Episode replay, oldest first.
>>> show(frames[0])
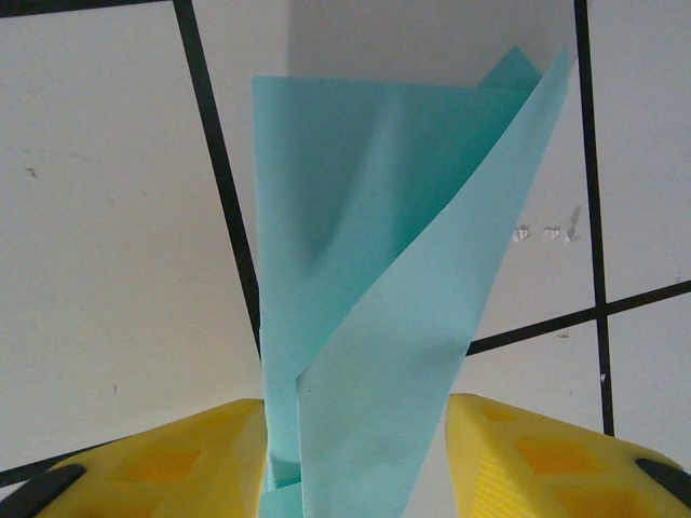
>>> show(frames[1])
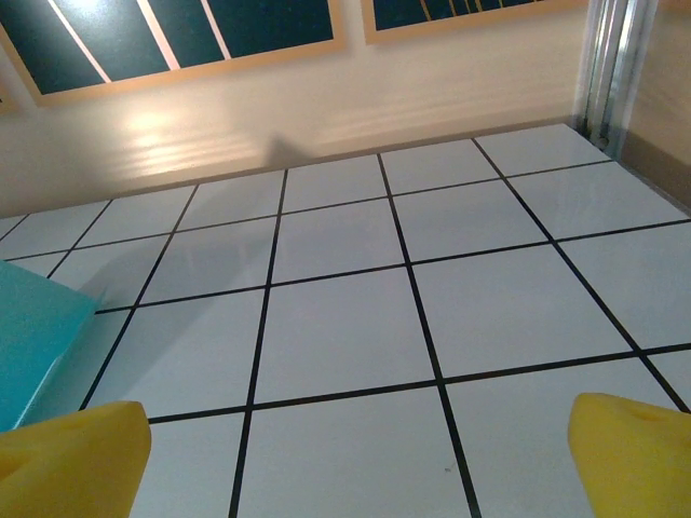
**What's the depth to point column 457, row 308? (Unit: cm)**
Somewhere near 25.9cm.

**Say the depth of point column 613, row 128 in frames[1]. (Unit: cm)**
Around 44.2cm.

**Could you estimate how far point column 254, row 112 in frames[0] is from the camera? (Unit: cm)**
10.0cm, roughly.

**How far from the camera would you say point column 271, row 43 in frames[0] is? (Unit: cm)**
Roughly 9.8cm from the viewpoint.

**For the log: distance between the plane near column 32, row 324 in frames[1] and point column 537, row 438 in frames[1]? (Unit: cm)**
Just about 29.5cm.

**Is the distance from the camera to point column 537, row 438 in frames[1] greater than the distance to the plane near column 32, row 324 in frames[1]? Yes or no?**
no

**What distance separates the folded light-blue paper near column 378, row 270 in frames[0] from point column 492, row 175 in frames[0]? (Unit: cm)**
That's roughly 4.0cm.

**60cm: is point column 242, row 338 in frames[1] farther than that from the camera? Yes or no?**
no

